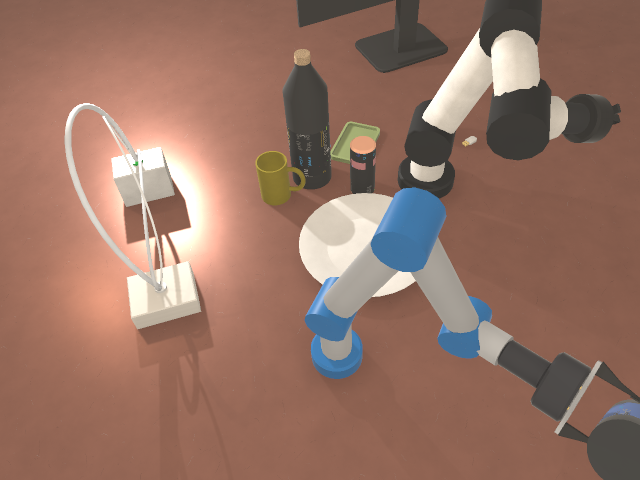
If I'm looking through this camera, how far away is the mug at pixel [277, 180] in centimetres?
118.0 cm
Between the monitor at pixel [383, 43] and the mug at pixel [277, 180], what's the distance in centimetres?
65.3 cm
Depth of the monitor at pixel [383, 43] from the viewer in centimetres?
159.7 cm
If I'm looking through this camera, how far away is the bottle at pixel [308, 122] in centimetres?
111.7 cm
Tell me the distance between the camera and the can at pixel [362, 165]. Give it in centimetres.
115.9 cm
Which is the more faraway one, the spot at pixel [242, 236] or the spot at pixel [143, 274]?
The spot at pixel [242, 236]
